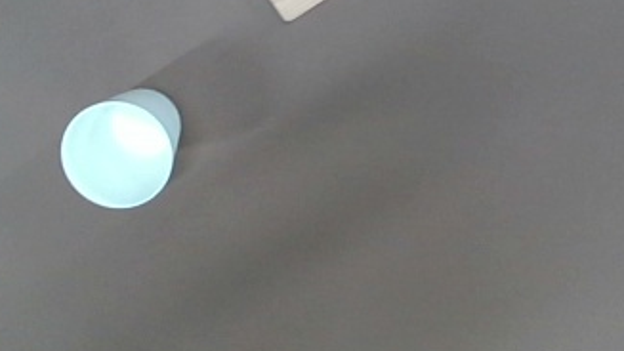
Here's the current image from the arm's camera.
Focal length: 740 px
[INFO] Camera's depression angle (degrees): 70
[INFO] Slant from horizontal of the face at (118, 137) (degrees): 4
